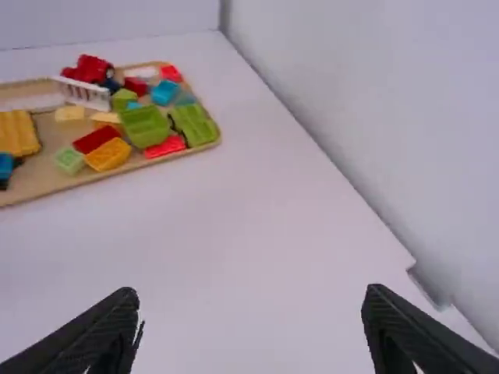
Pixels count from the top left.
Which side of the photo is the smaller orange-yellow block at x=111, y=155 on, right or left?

Left.

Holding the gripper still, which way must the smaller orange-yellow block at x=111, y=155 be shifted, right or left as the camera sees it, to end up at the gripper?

Right.

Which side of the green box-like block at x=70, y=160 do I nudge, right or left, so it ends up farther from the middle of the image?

Right.

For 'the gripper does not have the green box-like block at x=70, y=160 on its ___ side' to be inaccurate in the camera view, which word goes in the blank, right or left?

Left.

